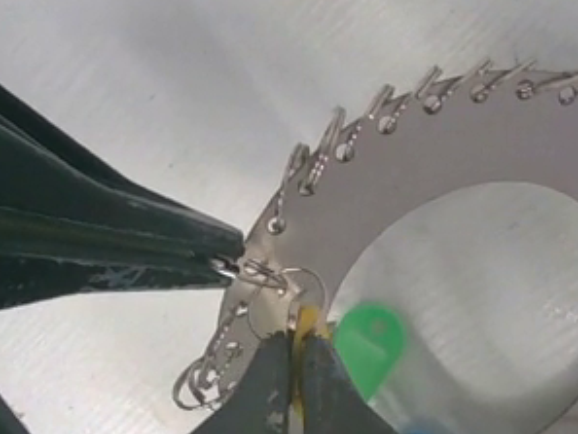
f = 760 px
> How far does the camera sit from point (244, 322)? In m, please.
0.178 meters
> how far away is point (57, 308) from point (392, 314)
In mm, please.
127 millimeters
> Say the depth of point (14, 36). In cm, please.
27.6 centimeters
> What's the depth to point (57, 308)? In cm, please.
28.8 centimeters
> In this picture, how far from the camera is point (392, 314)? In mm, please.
253 millimeters
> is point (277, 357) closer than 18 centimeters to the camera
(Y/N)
Y
